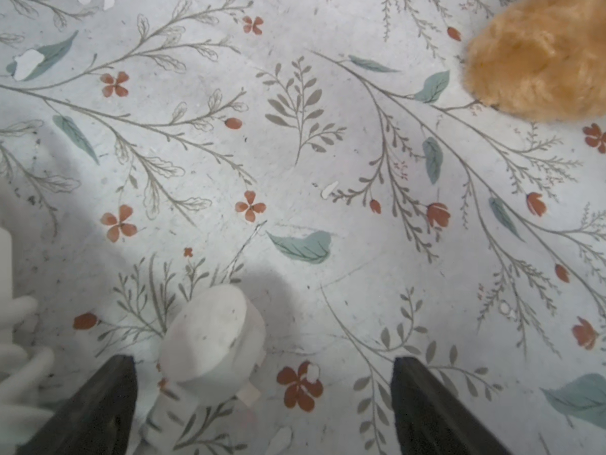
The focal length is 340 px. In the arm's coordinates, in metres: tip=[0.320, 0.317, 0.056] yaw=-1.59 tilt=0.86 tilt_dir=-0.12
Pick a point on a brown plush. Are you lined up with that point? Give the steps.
Brown plush: at (598, 43)
Where the gripper would land, going straight down: (259, 371)
Gap right in the image ≈ 0.139 m
Gap up in the image ≈ 0.117 m
Image right, in the arm's axes = (cos(yaw), sin(yaw)) = (cos(-1.59), sin(-1.59)) = (-0.019, -1.000)
Image up, in the arm's axes = (-sin(yaw), cos(yaw)) = (1.000, -0.019)
Move = gap right × image right + gap up × image up = 0.139 × (-0.019, -1.000) + 0.117 × (1.000, -0.019) = (0.114, -0.141) m
Target = tip + move = (0.320, 0.317) + (0.114, -0.141) = (0.434, 0.176) m
Distance to move = √(0.114² + (-0.141)²) = 0.181 m
Lined up (within 0.02 m)? 0.181 ≥ 0.02, so no
